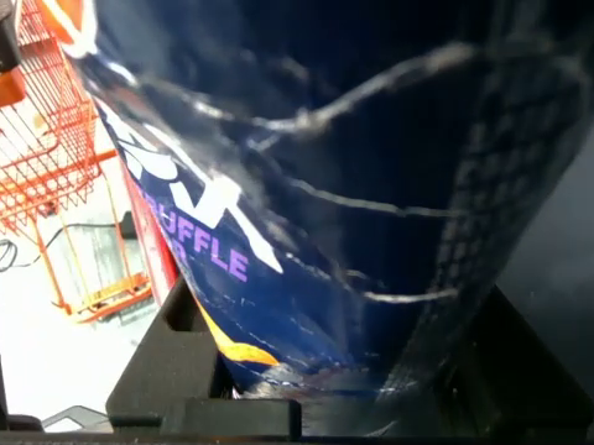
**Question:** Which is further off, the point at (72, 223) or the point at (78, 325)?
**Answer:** the point at (72, 223)

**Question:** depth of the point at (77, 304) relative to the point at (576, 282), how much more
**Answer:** 39.9 inches

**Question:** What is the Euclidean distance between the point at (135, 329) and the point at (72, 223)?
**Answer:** 21.0 inches

